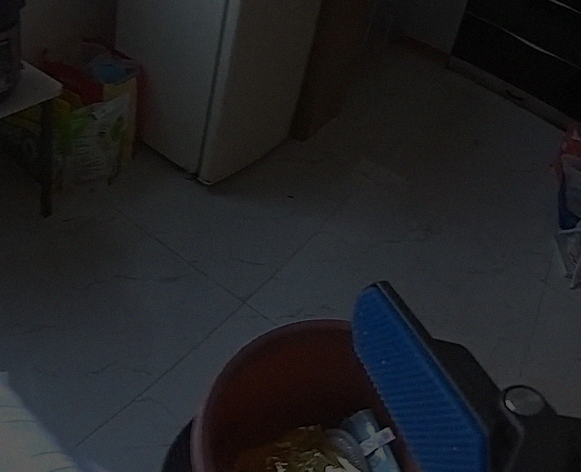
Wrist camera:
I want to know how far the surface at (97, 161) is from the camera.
Approximately 4.9 feet.
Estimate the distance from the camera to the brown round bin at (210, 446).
Approximately 1.3 feet.
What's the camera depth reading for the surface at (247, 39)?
Approximately 4.6 feet.
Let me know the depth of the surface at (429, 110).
Approximately 8.3 feet.
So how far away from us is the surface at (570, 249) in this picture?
Approximately 6.2 feet.
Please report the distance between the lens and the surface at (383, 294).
Approximately 0.4 feet.
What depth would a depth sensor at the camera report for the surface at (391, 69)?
Approximately 9.1 feet.
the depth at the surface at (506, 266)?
Approximately 5.9 feet.
